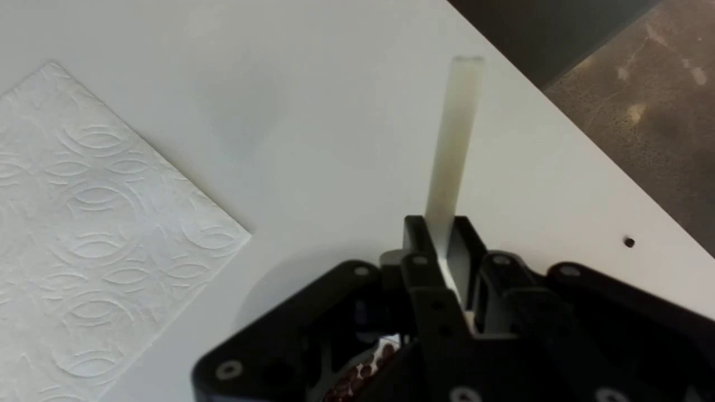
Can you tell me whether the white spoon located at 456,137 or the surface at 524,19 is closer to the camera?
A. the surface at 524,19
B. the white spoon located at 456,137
B.
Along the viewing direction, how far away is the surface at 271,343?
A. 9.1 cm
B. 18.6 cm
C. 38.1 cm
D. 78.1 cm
A.
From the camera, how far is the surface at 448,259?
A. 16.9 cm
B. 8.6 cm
A.
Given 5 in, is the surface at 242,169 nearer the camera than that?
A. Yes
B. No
B.
